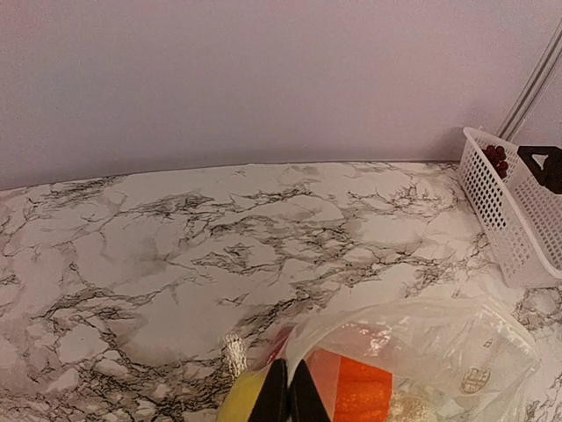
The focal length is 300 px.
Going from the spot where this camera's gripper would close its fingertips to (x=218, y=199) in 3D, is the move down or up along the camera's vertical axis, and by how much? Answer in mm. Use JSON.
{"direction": "up", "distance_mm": 77}

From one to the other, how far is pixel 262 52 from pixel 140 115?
181 mm

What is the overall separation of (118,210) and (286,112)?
0.274 metres

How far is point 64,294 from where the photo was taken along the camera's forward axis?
0.258m

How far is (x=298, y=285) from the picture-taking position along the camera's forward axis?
33.2 cm

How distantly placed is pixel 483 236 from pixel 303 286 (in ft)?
1.193

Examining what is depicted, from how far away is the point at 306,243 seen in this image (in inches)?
14.63

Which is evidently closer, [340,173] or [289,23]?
[289,23]

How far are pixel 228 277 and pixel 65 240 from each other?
21.6 centimetres

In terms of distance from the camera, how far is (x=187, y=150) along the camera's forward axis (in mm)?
416

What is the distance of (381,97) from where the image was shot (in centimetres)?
44.0

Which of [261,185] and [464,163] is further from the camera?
[464,163]

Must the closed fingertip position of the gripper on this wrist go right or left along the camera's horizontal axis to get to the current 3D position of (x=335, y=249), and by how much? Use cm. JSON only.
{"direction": "right", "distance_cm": 6.1}

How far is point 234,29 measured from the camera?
1.000 feet

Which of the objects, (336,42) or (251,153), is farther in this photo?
(251,153)

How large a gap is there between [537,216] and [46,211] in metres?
0.909

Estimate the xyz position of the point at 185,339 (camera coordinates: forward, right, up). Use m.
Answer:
(0.265, -0.099, -0.121)

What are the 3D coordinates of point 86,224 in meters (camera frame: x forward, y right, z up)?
(0.320, -0.255, -0.010)

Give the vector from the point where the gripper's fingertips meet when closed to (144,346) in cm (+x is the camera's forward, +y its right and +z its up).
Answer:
(15.7, -14.0, -7.4)

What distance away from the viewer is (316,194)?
0.433 metres

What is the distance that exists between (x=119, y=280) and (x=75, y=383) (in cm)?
12.5

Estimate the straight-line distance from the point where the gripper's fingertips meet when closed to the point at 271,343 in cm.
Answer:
20.3

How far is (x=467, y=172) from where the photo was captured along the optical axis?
0.505 metres

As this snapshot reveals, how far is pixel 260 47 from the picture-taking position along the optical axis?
1.092ft

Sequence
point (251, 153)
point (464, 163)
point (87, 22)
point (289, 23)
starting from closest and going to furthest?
point (87, 22)
point (289, 23)
point (251, 153)
point (464, 163)

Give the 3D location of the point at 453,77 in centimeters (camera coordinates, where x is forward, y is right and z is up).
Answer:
(44.2, 30.5, 25.4)

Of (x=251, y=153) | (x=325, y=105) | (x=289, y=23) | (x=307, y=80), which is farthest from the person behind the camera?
(x=251, y=153)
